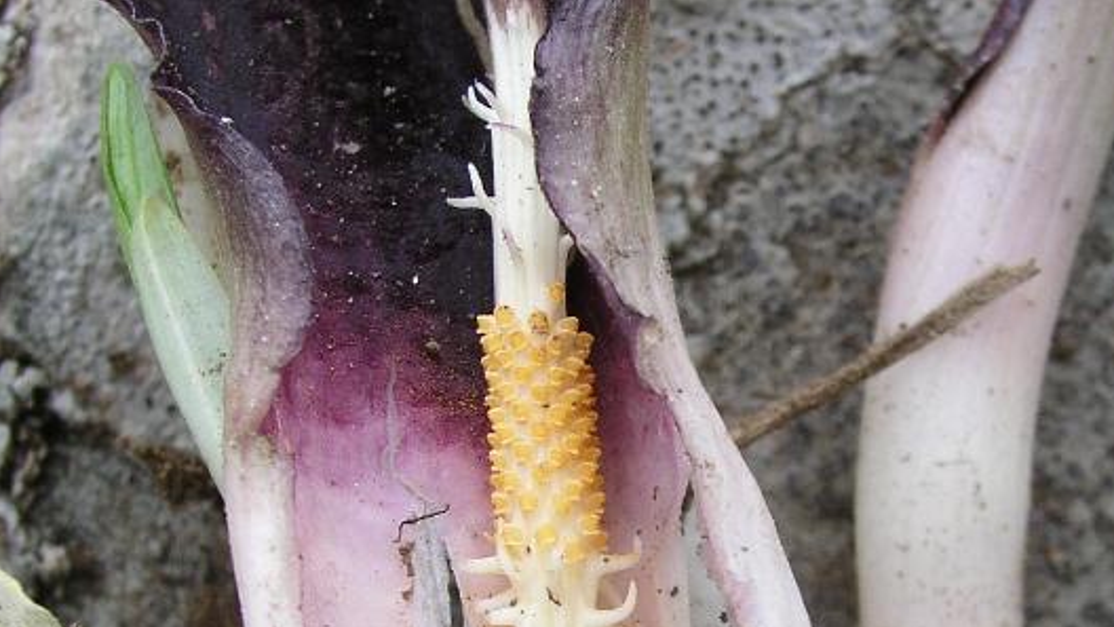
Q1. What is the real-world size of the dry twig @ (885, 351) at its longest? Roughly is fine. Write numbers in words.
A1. Two centimetres

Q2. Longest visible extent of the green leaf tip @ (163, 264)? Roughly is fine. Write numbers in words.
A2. Two centimetres

